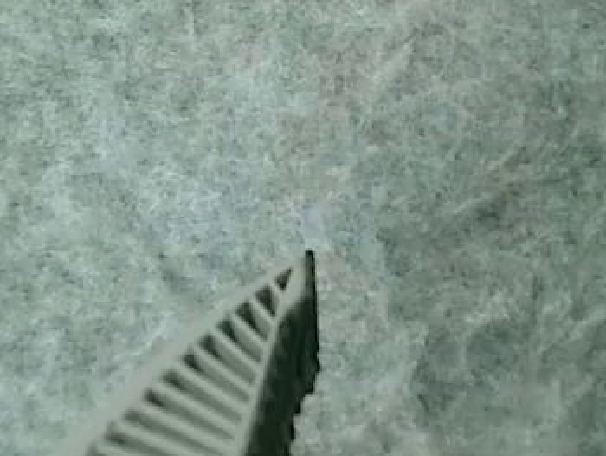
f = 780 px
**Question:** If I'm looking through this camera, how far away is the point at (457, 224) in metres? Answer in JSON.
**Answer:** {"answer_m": 0.197}

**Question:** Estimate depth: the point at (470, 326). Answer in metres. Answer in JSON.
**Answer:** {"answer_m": 0.196}

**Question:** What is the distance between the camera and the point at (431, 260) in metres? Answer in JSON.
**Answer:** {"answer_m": 0.196}

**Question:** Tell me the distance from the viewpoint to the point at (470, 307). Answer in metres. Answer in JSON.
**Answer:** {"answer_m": 0.196}

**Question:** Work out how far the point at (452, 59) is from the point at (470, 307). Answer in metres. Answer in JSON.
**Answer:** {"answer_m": 0.064}

